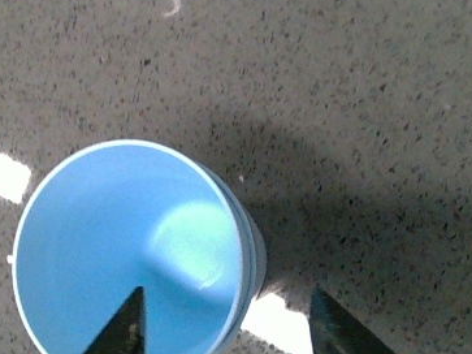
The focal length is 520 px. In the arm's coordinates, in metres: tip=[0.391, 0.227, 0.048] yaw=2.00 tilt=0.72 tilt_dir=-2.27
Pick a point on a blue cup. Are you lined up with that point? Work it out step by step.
Blue cup: at (77, 246)
Spot straight below the gripper: (302, 270)
Gap right in the picture ≈ -0.076 m
Gap up in the picture ≈ 0.009 m
Picture right, in the arm's axes = (cos(yaw), sin(yaw)) = (cos(2.00), sin(2.00)) = (-0.416, 0.909)
Picture up, in the arm's axes = (-sin(yaw), cos(yaw)) = (-0.909, -0.416)
Move = gap right · picture right + gap up · picture up = -0.076 · (-0.416, 0.909) + 0.009 · (-0.909, -0.416) = (0.023, -0.073) m
Target = tip + move = (0.391, 0.227) + (0.023, -0.073) = (0.414, 0.154) m
Length of the move = √(0.023² + (-0.073)²) = 0.077 m
Lined up (within 0.02 m)? 0.077 ≥ 0.02, so no
